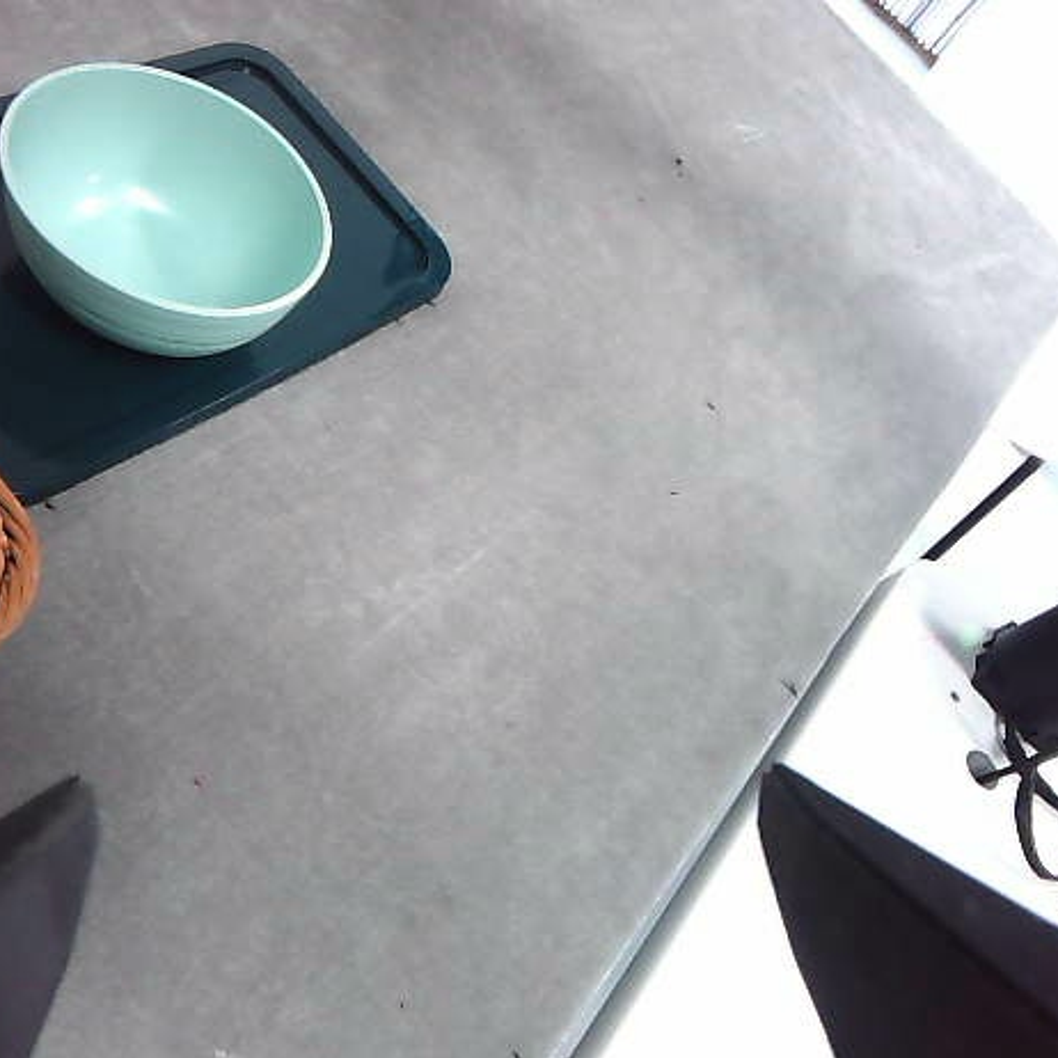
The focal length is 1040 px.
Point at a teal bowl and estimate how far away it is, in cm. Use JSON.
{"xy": [168, 216], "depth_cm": 43.8}
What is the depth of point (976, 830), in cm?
49.0
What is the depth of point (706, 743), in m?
0.443
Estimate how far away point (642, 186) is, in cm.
62.8
